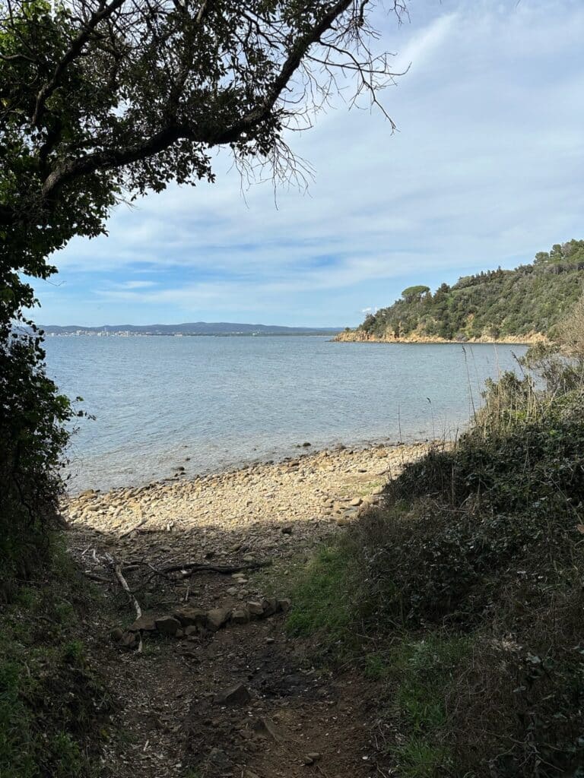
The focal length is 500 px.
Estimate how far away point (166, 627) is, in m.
5.066
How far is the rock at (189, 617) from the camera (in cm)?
527.0
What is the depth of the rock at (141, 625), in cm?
501.6
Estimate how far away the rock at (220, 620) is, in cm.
525.4
